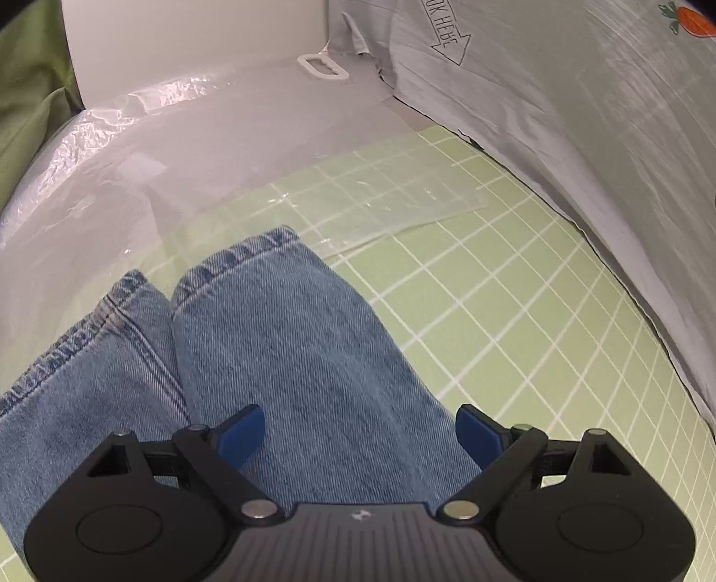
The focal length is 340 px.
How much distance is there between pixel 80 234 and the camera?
0.216 m

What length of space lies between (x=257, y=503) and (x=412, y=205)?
0.863 ft

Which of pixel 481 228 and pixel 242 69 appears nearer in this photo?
pixel 481 228

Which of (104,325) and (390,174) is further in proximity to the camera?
(390,174)

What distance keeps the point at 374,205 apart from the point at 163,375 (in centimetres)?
20.1

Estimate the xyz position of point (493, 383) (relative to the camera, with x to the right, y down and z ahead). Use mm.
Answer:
(91, 60, 210)

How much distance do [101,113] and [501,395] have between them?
1.600 feet

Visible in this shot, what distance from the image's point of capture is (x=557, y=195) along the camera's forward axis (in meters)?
0.324

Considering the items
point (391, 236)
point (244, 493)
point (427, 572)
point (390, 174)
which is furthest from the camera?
point (390, 174)

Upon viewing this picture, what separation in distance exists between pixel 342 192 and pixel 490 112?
0.232m

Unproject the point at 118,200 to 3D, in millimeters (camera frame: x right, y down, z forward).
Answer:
(-208, -86, 240)

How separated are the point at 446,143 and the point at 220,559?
1.298ft

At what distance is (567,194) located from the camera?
0.315 metres

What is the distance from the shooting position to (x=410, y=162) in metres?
0.318

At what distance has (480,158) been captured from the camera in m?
0.350

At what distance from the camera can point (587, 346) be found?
24.2cm

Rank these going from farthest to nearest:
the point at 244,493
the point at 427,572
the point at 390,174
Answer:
the point at 390,174, the point at 244,493, the point at 427,572

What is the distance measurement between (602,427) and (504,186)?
0.253 metres

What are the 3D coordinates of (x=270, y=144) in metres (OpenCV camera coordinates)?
(-0.083, -0.142, 0.301)

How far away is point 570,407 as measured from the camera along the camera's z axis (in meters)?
0.209

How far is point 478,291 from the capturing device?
0.248 m

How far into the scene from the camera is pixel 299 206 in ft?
0.861

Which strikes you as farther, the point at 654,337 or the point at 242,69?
the point at 242,69
